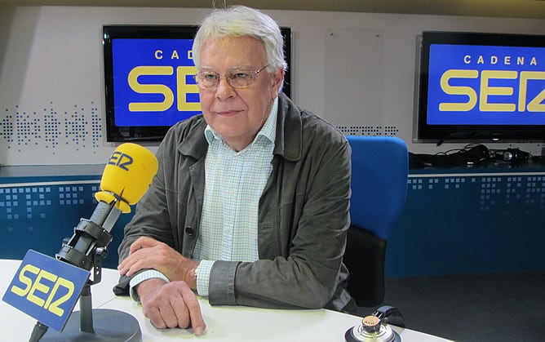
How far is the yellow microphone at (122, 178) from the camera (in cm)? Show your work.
Edges: (147, 148), (118, 209)
True size across the line of sight ≈ 11.9 cm
Size in the image = sqrt((147 - 118)^2 + (209 - 148)^2) = 68 px
Focal length ≈ 450 px
Distance from the camera = focal length * true size / size in the image = 450 * 11.9 / 68 = 78.8 cm
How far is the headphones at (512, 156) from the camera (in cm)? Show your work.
Edges: (489, 155), (530, 155)
True size across the line of sight ≈ 29.8 cm
Size in the image = 530 - 489 = 41 px
Distance from the camera = focal length * true size / size in the image = 450 * 29.8 / 41 = 327.1 cm
